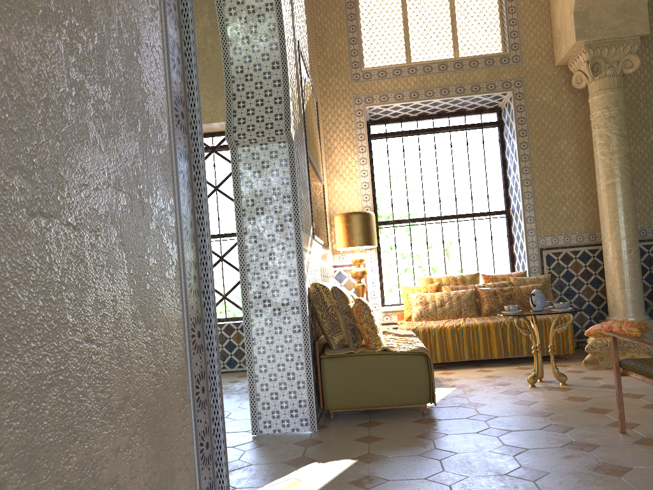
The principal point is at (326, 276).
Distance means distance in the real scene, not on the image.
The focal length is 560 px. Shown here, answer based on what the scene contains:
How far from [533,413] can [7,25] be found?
5.94 m

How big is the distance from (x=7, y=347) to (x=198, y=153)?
156 centimetres

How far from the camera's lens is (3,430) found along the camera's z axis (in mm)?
1144

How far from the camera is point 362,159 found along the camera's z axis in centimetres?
1098

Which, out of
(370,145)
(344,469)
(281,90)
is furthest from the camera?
(370,145)

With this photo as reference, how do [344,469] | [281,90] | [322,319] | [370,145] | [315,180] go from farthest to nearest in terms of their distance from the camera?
[370,145] > [315,180] > [322,319] > [281,90] > [344,469]

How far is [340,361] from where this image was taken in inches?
250

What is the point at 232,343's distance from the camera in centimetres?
1115

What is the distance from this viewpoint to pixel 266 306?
6.04 meters

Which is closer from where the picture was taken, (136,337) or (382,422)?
(136,337)

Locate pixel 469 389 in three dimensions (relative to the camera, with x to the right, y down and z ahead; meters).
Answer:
(1.93, 1.52, 7.60)

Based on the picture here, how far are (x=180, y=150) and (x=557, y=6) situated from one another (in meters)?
10.3

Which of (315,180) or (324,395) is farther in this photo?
(315,180)

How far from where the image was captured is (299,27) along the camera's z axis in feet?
26.3

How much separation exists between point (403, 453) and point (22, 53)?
175 inches

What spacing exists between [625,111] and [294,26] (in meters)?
6.13

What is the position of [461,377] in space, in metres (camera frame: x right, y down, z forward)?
(2.05, 1.53, 8.58)

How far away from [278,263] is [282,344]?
2.81 feet

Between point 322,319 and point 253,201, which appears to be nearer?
point 253,201

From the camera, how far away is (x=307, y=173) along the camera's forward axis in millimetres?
7379

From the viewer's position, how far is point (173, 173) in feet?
7.48

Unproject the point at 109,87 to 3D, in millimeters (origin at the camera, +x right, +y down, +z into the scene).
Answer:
(-676, -587, 1757)

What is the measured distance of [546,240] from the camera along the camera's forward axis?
10.7 m
